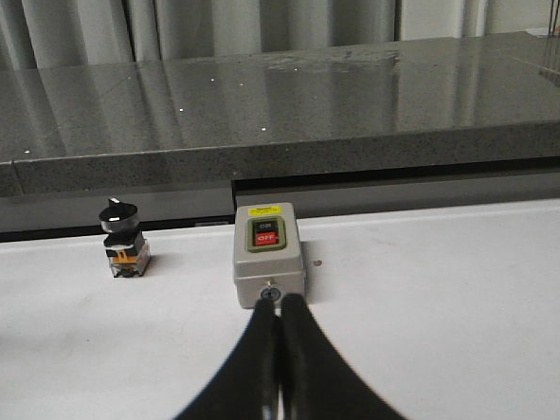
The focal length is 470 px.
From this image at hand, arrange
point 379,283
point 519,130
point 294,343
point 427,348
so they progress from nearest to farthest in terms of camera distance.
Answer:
point 294,343
point 427,348
point 379,283
point 519,130

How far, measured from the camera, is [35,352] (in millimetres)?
371

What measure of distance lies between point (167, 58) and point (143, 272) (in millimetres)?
693

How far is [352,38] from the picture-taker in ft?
3.461

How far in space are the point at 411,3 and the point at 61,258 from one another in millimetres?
884

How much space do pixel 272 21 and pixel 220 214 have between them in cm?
65.2

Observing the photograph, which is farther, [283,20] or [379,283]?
[283,20]

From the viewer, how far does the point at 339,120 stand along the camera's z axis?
0.537 meters

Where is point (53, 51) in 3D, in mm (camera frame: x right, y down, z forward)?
(-494, -345, 1019)

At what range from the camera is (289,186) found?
52.8cm

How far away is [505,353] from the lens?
336 millimetres

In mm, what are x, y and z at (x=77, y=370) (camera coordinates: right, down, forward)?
(-151, 120, 352)

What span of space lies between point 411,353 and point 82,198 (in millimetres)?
375

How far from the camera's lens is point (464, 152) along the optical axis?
0.491 m

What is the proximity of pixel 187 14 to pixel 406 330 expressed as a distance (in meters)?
0.874

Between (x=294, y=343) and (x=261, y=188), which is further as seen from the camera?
(x=261, y=188)

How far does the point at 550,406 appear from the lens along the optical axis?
29.6 cm

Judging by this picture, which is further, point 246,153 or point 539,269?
point 246,153

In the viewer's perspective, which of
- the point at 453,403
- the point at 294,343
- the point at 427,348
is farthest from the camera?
the point at 427,348

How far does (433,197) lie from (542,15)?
0.760 m

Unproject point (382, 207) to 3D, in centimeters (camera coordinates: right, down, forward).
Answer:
(11.8, -0.3, 53.8)

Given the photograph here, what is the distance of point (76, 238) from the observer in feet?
1.734

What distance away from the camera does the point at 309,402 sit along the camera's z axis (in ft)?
0.232
